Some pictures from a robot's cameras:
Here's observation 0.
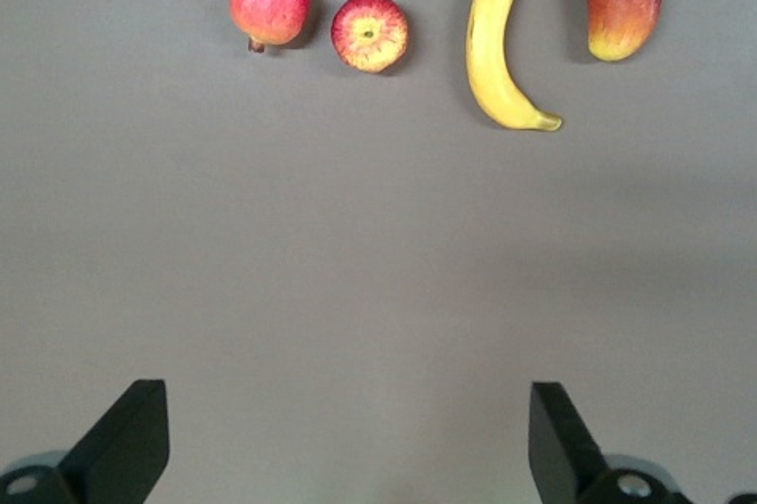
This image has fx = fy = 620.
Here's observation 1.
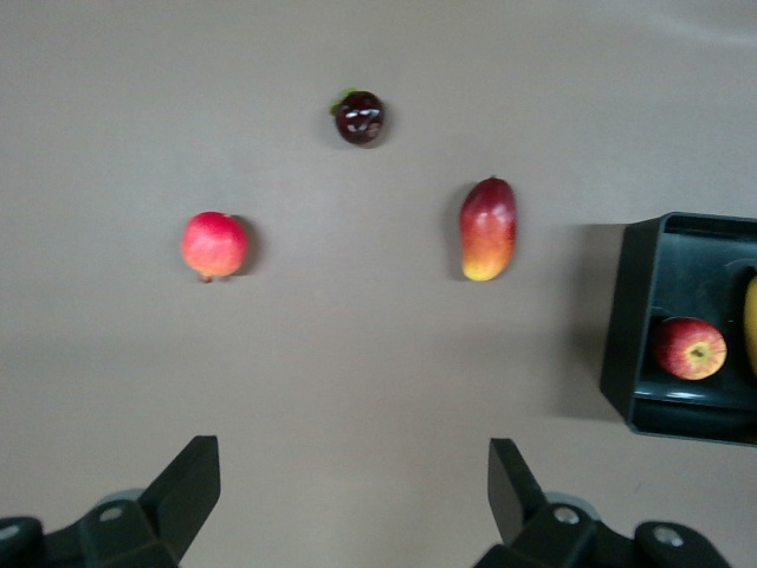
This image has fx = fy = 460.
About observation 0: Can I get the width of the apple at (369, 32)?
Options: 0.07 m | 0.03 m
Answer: 0.07 m
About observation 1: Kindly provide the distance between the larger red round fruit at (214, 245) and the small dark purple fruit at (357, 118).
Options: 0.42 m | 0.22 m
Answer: 0.22 m
